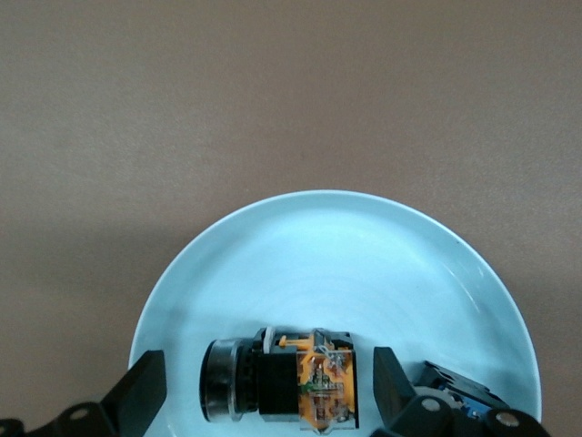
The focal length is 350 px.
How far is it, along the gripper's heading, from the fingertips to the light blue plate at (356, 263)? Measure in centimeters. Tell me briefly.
Something like 1.3cm.
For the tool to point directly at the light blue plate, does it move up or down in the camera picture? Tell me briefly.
Move the hand up.
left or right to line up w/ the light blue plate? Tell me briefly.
The answer is right.
